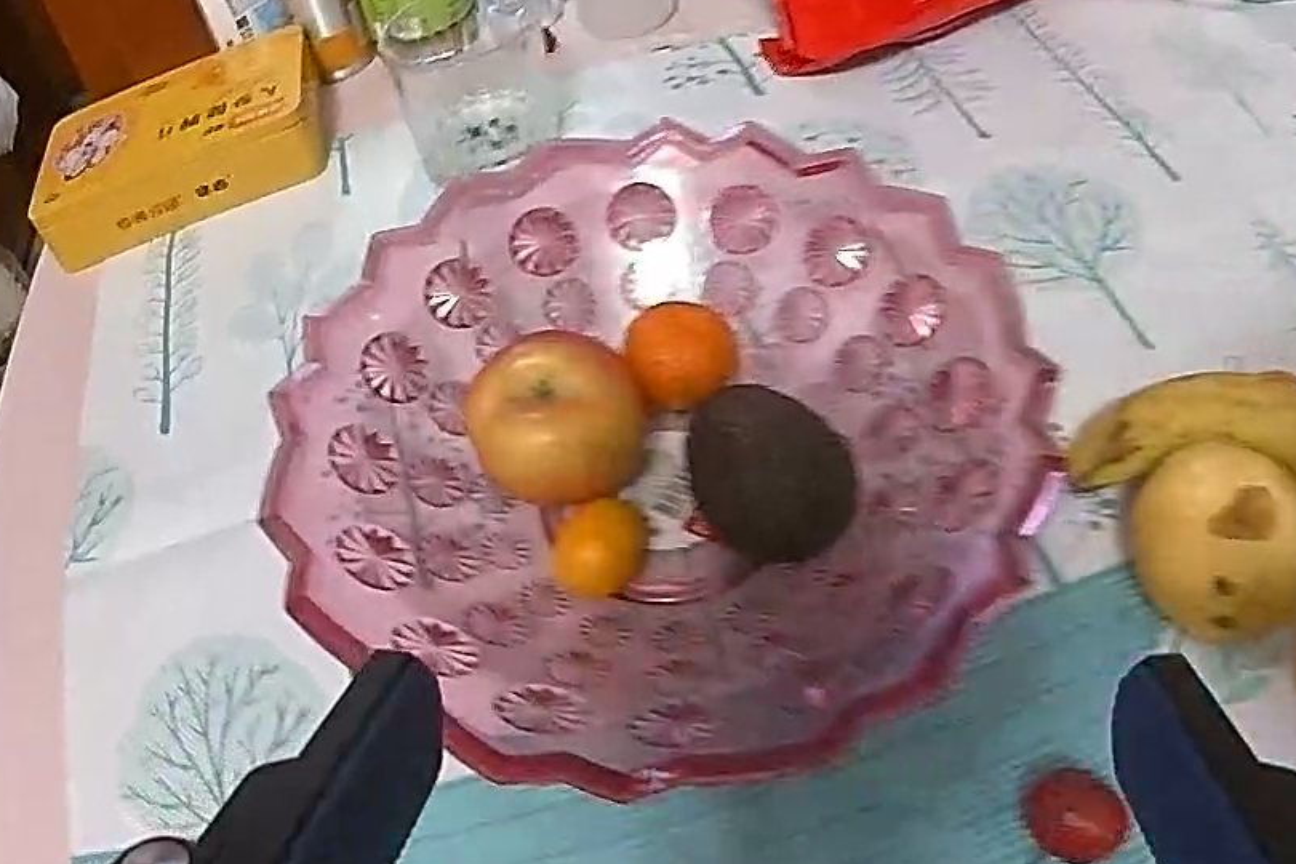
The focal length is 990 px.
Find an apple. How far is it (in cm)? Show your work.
Location: (552, 415)
Edge pixels: (471, 438), (642, 398)
Size in pixels = √((642 - 471)² + (438 - 398)²) = 176 px
Physical size ≈ 6.3 cm
Distance from the camera = focal length · physical size / size in pixels = 990 · 6.3 / 176 = 35.4 cm
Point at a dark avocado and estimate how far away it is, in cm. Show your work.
Location: (775, 480)
Edge pixels: (772, 391), (772, 562)
Size in pixels = 562 - 391 = 171 px
Physical size ≈ 5.9 cm
Distance from the camera = focal length · physical size / size in pixels = 990 · 5.9 / 171 = 34.2 cm
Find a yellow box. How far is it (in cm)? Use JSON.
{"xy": [215, 133], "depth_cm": 46.3}
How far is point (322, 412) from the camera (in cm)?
34.0
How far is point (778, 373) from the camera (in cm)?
40.6
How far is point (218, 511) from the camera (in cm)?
38.1
